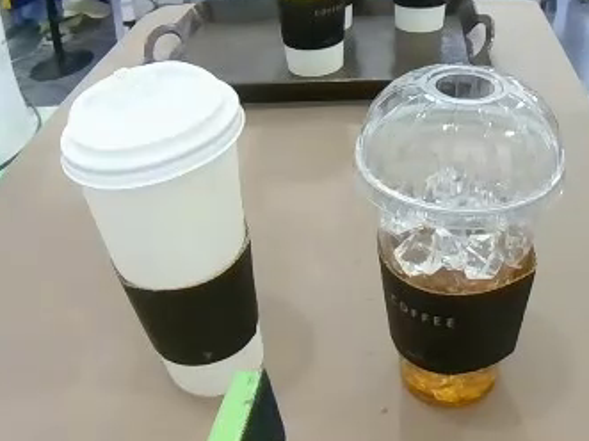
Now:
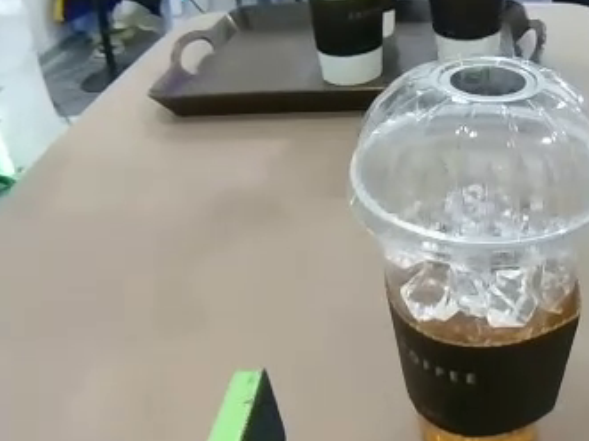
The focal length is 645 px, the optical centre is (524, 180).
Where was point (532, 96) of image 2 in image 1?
[500, 99]
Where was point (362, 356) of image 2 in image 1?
[345, 317]
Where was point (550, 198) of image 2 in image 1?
[514, 178]
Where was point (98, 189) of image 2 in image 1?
hidden
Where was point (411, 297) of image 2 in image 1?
[403, 257]
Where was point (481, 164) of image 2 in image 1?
[463, 152]
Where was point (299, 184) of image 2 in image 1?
[276, 168]
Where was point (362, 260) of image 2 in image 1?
[338, 235]
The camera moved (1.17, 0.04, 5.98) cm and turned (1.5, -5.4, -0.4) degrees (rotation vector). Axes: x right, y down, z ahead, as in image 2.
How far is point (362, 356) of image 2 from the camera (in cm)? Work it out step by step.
Same point in image 1: (345, 317)
Lens distortion: too large to triangulate
Estimated depth: about 32.9 cm
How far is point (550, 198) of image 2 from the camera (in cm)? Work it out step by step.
Same point in image 1: (514, 178)
Lens distortion: small
Without the rotation = (514, 178) rotated by (-1.5, 5.4, 0.4) degrees = (575, 195)
Disparity in x = 575 - 550 = 25 px
Pixels from centre = 575 - 524 = 51 px
Depth = (focal length * move right - pixels from centre * move ahead) / disparity = (645 * 1.17 - 51 * 5.98) / 25 = (754.65 - 304.98) / 25 = 449.67 / 25 = 18.0 cm
